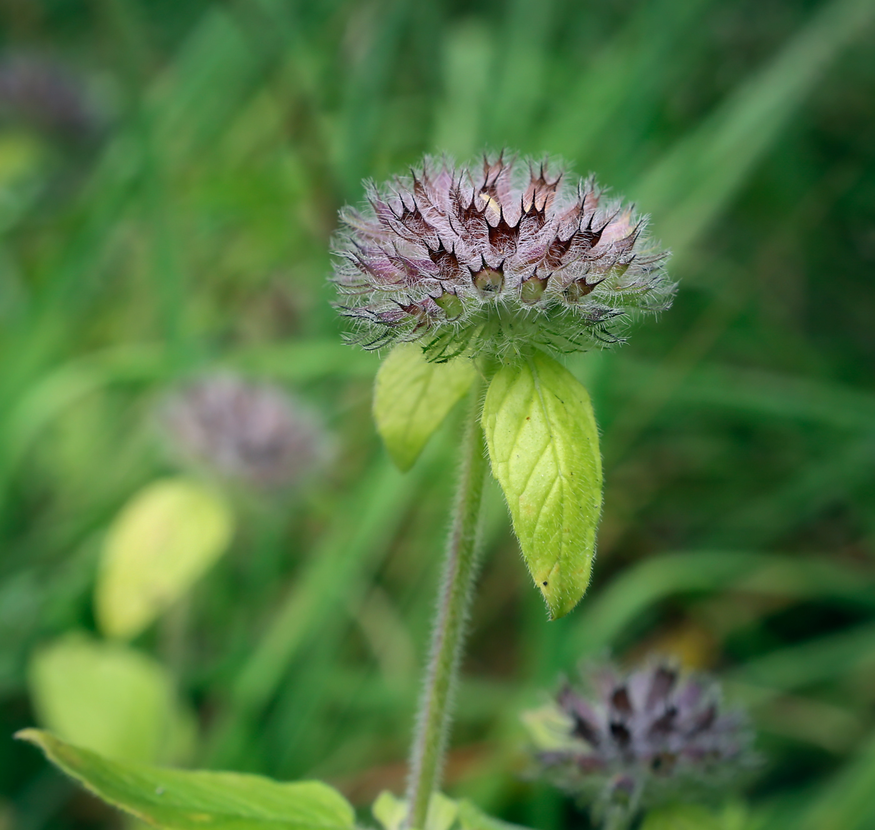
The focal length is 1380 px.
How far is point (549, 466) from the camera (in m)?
0.106
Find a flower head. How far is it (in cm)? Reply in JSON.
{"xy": [494, 261], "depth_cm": 10.6}
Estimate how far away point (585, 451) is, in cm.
10.8
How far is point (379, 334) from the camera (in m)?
0.111
